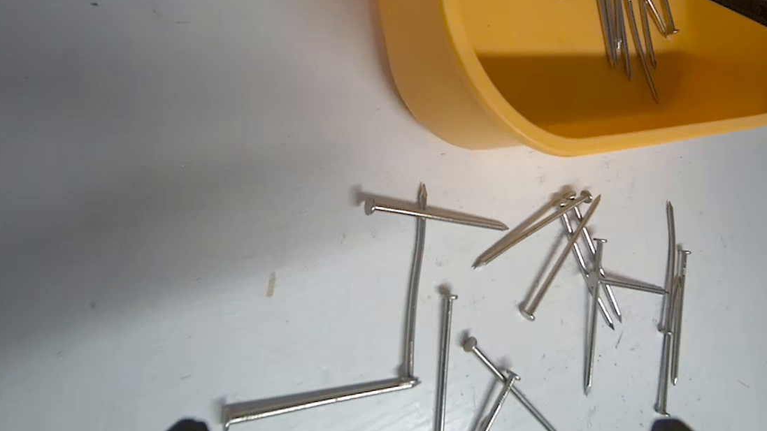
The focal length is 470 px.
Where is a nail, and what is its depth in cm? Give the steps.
Location: (249, 411)
Edge pixels: (220, 418), (398, 377)
Apparent size = sqrt((398 - 220)^2 + (418 - 377)^2) = 183 px
True size: about 6.4 cm
Distance = focal length * true size / apparent size = 470 * 6.4 / 183 = 16.4 cm
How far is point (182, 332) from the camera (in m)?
0.151
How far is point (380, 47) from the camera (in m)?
0.198
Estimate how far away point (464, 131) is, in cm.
17.7
